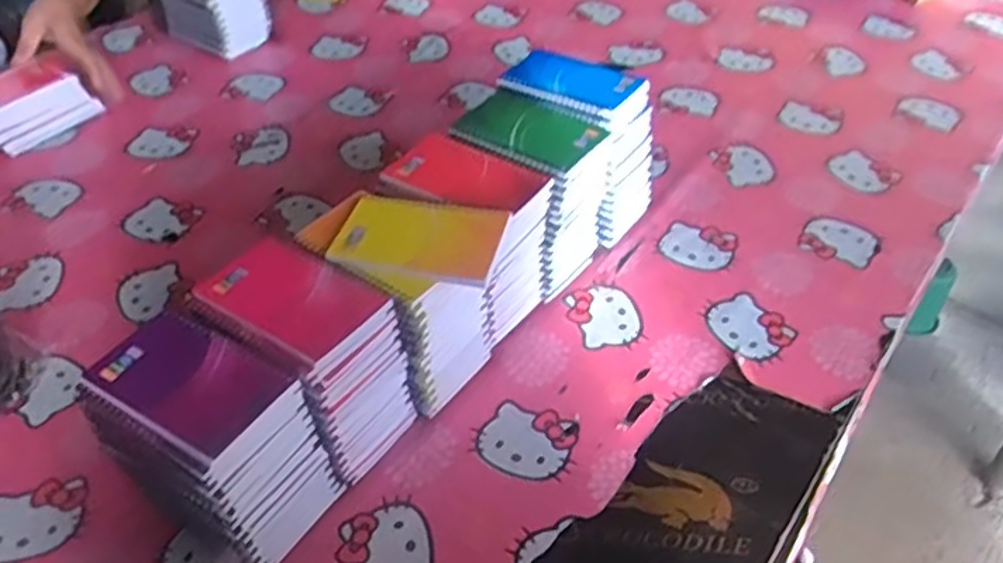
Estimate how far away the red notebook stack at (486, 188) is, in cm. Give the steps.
Endpoints: (427, 134), (541, 302)
Real size: about 18.9 cm
Size in pixels = sqrt((541 - 427)^2 + (302 - 134)^2) = 203 px
Focal length: about 820 px
Depth = focal length * real size / size in pixels = 820 * 18.9 / 203 = 76.3 cm
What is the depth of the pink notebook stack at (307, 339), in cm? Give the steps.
Endpoints: (240, 256), (399, 438)
Real size: about 19.5 cm
Size in pixels = sqrt((399 - 240)^2 + (438 - 256)^2) = 242 px
Depth = focal length * real size / size in pixels = 820 * 19.5 / 242 = 66.1 cm
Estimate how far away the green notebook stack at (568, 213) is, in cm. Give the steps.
Endpoints: (494, 90), (590, 260)
Real size: about 19.4 cm
Size in pixels = sqrt((590 - 494)^2 + (260 - 90)^2) = 195 px
Depth = focal length * real size / size in pixels = 820 * 19.4 / 195 = 81.6 cm
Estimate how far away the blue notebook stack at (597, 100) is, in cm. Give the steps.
Endpoints: (534, 50), (639, 219)
Real size: about 21.5 cm
Size in pixels = sqrt((639 - 534)^2 + (219 - 50)^2) = 199 px
Depth = focal length * real size / size in pixels = 820 * 21.5 / 199 = 88.6 cm
